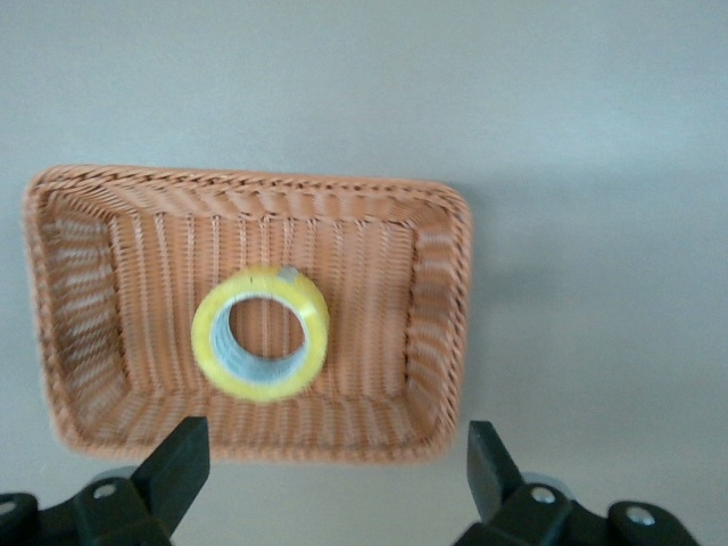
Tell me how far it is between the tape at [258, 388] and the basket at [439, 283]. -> roughly 17.8 cm
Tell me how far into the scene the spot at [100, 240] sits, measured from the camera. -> roughly 38.3 cm
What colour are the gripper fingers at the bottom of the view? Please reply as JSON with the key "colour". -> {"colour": "black"}
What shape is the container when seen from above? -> It is a rectangle with rounded corners.
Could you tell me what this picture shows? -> A roll of yellow tape lies in a woven orange-brown basket on a plain grey surface, with two black gripper fingers at the bottom edge.
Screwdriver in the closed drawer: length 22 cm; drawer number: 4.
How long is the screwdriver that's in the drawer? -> 22 cm
